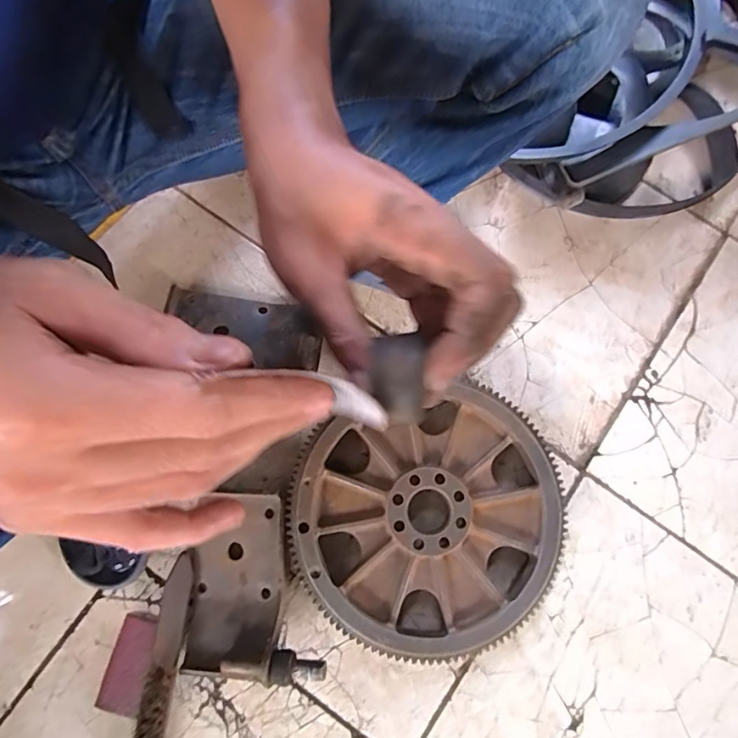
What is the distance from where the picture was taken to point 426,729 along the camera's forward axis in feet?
1.85

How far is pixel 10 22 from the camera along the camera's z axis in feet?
0.80

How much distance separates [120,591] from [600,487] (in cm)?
60.0

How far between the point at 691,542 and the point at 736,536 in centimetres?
5.6

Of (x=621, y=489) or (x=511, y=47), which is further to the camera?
(x=621, y=489)

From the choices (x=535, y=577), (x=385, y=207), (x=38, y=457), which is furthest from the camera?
(x=535, y=577)

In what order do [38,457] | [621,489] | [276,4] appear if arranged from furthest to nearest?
[621,489]
[276,4]
[38,457]

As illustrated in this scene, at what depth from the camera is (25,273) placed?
138 millimetres

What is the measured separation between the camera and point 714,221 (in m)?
0.71

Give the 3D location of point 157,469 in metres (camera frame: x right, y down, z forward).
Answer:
(-0.063, 0.030, 0.145)

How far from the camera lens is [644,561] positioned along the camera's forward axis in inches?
24.02

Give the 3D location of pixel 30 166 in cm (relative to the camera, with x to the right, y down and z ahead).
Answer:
(-23.9, -14.3, 34.6)

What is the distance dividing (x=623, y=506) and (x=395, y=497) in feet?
0.98

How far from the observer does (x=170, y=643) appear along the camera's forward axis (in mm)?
553

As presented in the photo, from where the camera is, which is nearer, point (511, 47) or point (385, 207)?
point (385, 207)

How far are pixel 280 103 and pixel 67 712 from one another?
26.55 inches

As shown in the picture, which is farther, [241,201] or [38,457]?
[241,201]

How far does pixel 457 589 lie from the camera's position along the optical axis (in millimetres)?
555

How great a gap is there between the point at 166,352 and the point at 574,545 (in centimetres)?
60.9

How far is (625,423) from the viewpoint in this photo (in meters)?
0.65

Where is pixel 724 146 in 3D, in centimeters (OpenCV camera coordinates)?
(52.4, -32.9, 72.4)

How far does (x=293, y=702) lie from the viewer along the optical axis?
56.4 cm

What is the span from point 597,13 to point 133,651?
0.71 m
